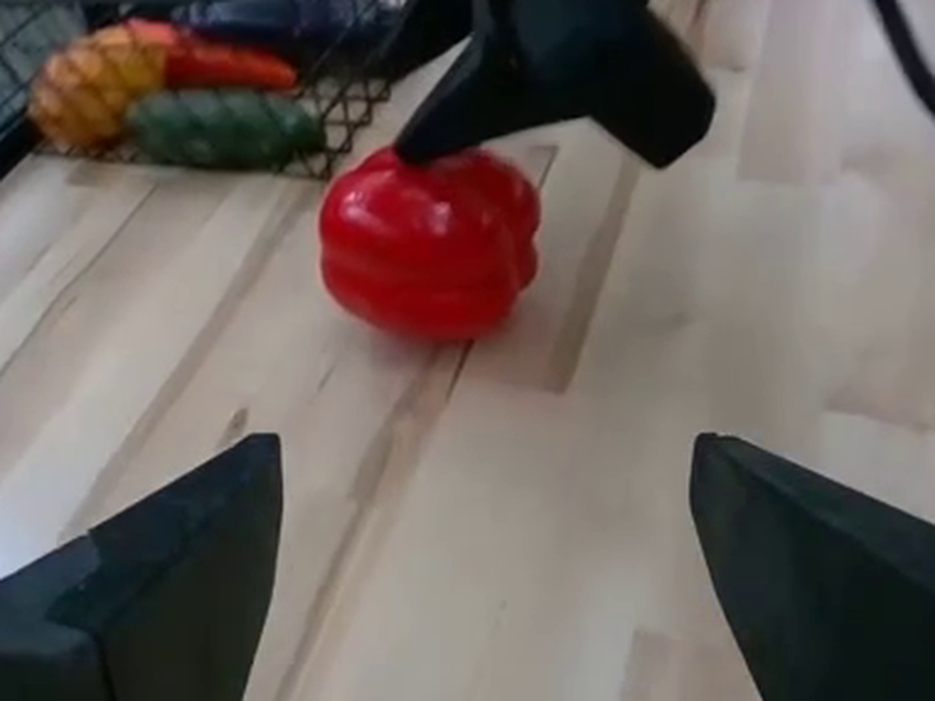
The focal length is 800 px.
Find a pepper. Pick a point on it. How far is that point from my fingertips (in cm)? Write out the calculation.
Where the fingertips would meet: pixel (491, 466), depth ≈ 11.0 cm
Pepper: pixel (429, 244), depth ≈ 29.5 cm
Forward = object depth − fingertip depth = 29.5 − 11.0 = 18.5 cm
Right of the fingertips ≈ -0.6 cm
Down from the fingertips ≈ -4.9 cm
Straight-line distance = √(forward² + right² + down²) = √(18.5² + (-0.6)² + (-4.9)²) = 19.1 cm
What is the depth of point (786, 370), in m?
0.290
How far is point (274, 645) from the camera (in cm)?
26.3
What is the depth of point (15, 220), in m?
0.484
